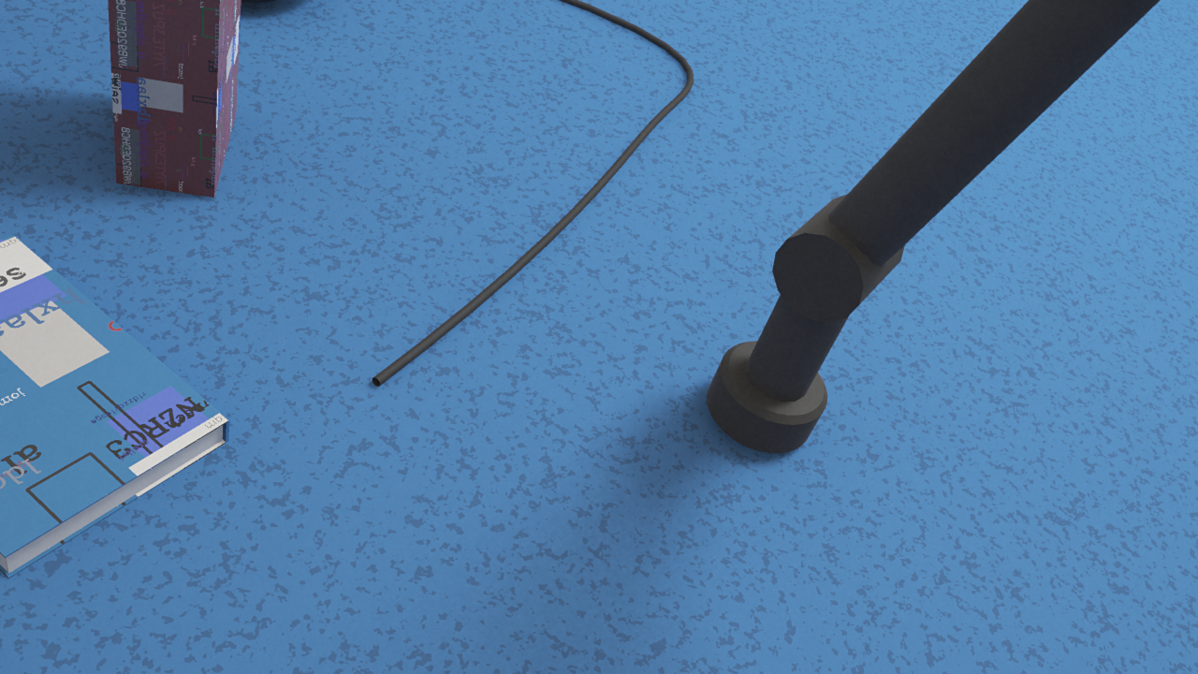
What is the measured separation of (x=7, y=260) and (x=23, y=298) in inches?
1.25

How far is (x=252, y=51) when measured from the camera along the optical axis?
862mm

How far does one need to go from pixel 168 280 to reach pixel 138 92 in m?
0.114

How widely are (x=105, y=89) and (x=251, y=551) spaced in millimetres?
398

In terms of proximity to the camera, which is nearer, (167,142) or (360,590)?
(360,590)

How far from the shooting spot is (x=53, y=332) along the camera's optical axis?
1.972ft

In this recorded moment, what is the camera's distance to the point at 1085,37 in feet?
1.593

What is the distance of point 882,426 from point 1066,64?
0.994 feet

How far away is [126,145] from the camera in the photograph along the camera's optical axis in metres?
0.701

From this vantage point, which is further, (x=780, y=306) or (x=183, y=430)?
(x=780, y=306)

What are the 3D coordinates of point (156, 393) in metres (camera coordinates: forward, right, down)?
(0.590, -0.231, 0.030)

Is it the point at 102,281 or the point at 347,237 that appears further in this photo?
the point at 347,237

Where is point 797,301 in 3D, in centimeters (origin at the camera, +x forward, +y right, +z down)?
(62.4, 11.0, -1.9)

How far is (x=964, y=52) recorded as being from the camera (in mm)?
1188

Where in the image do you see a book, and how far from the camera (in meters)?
(80,413), 0.569 meters

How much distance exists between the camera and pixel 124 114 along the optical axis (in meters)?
0.685

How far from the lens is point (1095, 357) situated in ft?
2.812

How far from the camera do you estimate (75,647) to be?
1.648ft
